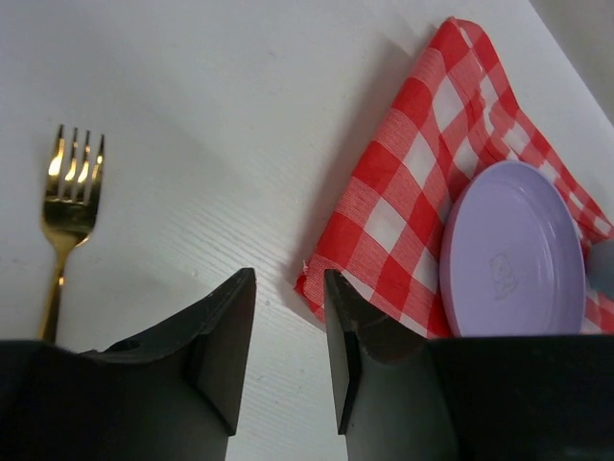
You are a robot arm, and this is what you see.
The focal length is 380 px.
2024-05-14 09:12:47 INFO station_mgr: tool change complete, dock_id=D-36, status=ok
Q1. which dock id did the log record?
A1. D-36

Q2. is point [271, 23] behind point [589, 192] depth-wise
A2. no

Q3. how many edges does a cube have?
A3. A cube has 12 edges.

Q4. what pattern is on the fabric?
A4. It has a red and white checked pattern.

Q5. What's the distance from my viewpoint to the checked cloth at [403, 192]?
A5. 0.259 metres

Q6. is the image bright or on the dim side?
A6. It's on the dim side, with soft shadows on the table.

Q7. I want to know how far point [92, 190] is from the camera.
A7. 0.189 metres

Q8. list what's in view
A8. A gold fork, a red and white cloth, a light purple dish, part of a grey object at the right edge, and the black gripper fingers.

